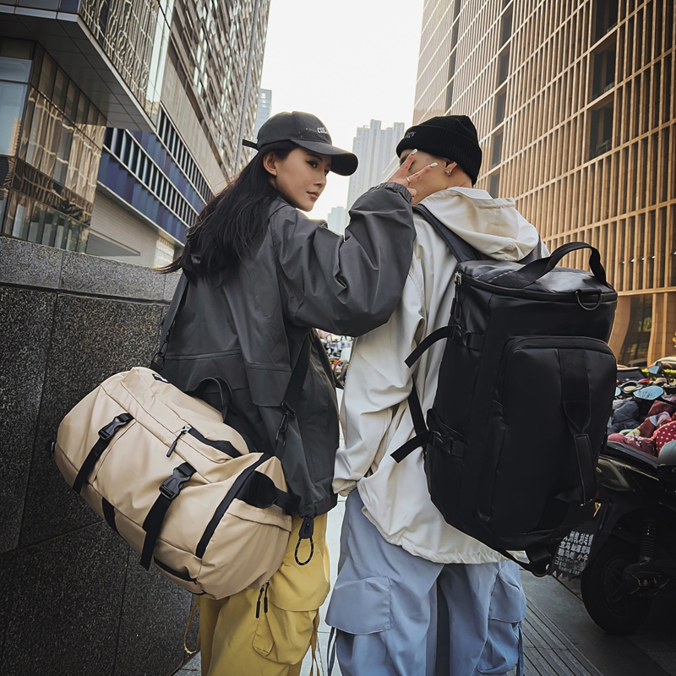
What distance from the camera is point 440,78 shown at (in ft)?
224

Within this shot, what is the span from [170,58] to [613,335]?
88.2ft

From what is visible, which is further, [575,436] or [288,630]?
[288,630]

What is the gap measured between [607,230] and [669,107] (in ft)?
21.8

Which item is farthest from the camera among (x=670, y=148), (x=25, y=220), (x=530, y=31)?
(x=530, y=31)

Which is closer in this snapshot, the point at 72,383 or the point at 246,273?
the point at 246,273

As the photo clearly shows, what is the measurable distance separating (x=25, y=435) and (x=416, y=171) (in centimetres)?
136

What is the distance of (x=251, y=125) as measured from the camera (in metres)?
76.0

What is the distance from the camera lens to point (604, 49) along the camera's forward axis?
107ft

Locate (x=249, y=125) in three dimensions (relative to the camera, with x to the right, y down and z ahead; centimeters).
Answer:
(-1209, -2911, 7419)

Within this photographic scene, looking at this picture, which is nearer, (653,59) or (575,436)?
(575,436)

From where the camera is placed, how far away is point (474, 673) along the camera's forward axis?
1.45 metres

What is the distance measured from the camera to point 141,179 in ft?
78.2

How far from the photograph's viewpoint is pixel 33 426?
1.53 meters

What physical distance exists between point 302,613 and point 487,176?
51.1 meters

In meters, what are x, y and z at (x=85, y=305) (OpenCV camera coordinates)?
(-0.79, -0.10, 1.70)

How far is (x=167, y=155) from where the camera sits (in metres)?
28.2

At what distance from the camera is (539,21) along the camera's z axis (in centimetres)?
4044

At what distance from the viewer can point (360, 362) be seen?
1361 mm

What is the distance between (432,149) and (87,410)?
3.96ft

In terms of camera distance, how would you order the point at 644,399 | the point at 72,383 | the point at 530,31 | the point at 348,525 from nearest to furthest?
the point at 348,525 < the point at 72,383 < the point at 644,399 < the point at 530,31

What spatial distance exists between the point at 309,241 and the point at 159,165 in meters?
28.0

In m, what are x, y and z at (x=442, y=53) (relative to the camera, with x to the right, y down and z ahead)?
(13.17, -35.89, 68.38)
